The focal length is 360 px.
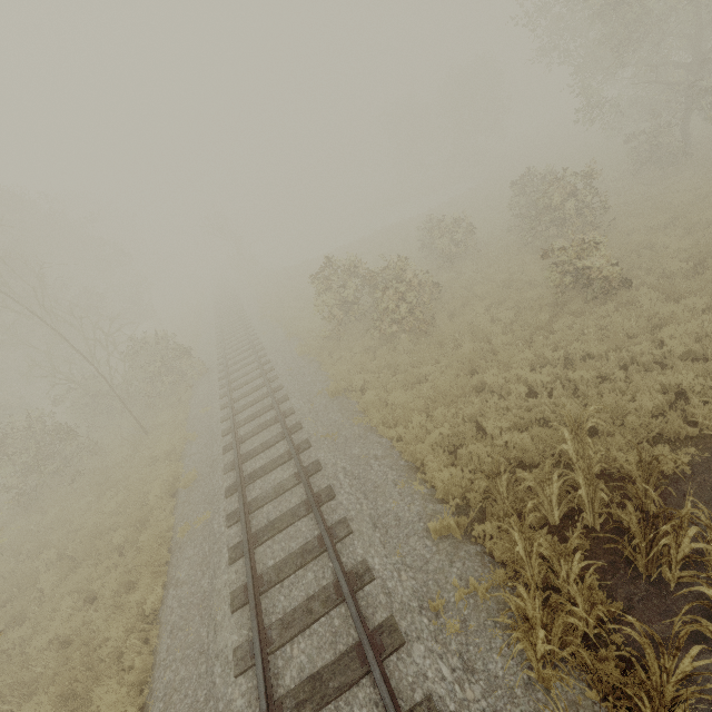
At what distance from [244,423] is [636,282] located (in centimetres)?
1298

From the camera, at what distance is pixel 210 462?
11.0 m

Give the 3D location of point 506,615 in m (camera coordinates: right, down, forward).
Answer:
(2.04, 3.52, 4.82)

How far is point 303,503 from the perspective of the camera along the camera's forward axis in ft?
25.6

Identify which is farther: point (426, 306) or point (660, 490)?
point (426, 306)

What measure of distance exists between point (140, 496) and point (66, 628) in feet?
12.0

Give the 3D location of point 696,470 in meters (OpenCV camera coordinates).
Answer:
(5.76, 1.93, 6.02)

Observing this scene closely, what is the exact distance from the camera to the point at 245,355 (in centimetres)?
1806

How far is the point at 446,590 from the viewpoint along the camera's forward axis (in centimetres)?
541

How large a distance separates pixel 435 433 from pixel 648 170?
806 inches

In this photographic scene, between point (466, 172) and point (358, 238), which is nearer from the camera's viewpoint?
point (358, 238)

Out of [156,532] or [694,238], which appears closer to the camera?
[156,532]

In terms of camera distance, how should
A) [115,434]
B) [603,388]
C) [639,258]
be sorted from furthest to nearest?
[115,434], [639,258], [603,388]

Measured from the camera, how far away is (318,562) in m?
6.48

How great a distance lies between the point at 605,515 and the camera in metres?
5.36

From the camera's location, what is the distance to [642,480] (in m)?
5.28

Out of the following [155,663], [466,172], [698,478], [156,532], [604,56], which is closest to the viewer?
[698,478]

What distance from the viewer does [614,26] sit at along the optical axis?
1423 centimetres

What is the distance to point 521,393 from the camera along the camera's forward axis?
8.80m

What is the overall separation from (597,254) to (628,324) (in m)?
2.33

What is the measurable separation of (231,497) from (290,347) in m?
8.86
